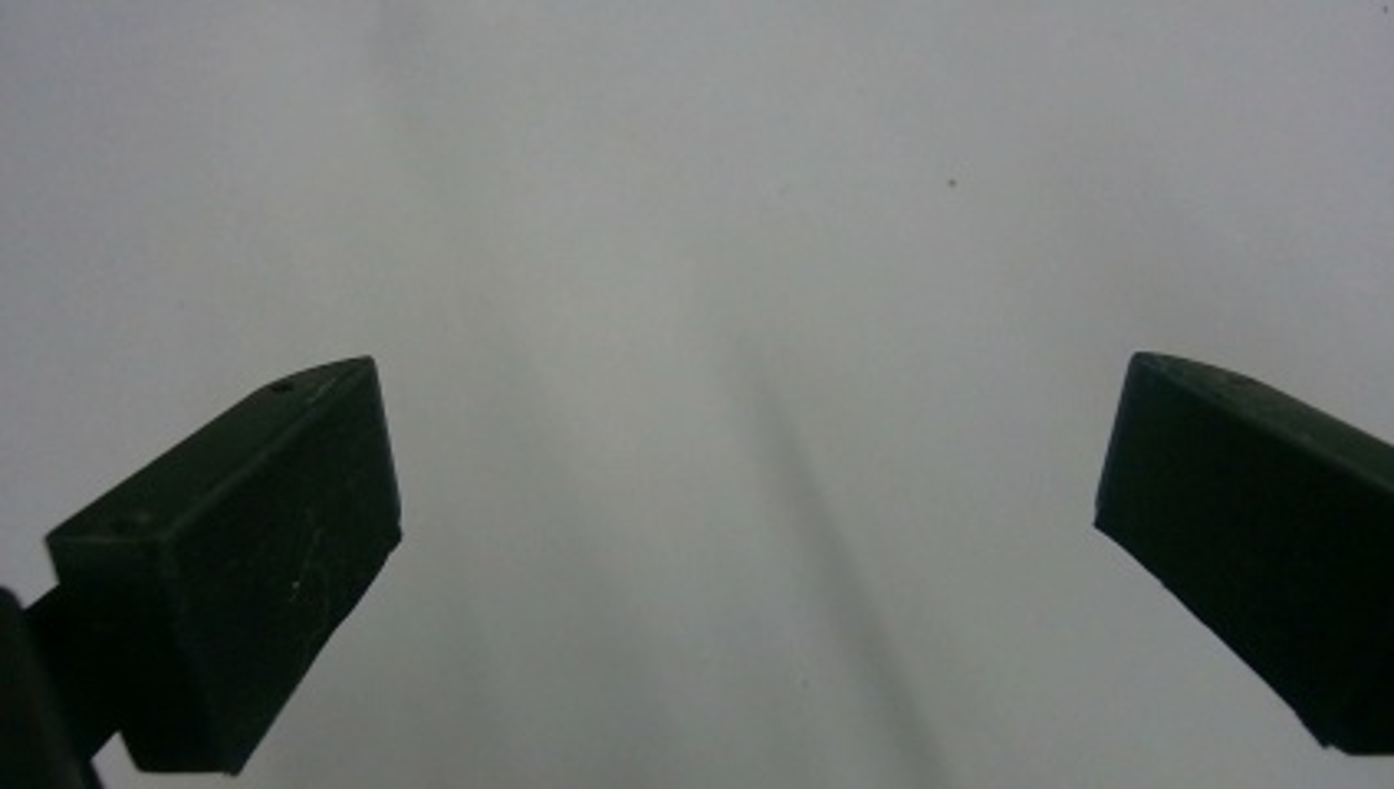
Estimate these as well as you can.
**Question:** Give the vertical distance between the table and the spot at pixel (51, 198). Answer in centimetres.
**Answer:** Around 0.0 centimeters.

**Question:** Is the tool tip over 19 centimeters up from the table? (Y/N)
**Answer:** N.

